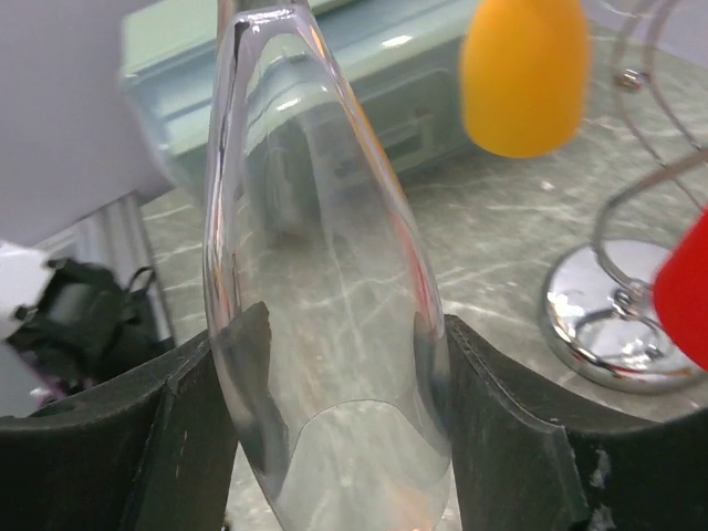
Give me the difference in range between the spot at (23, 240) and the spot at (43, 351), the first being farther.
(A) 289 millimeters
(B) 522 millimeters
(C) 161 millimeters
(D) 89 millimeters
(A)
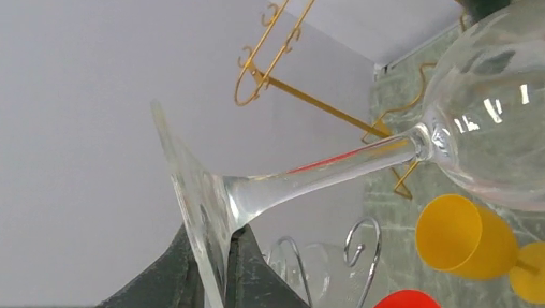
Give me the difference in range between the spot at (451, 5) and the spot at (519, 190), the first being farther.
(A) 452 millimeters
(B) 749 millimeters
(C) 2055 millimeters
(D) 1240 millimeters
(B)
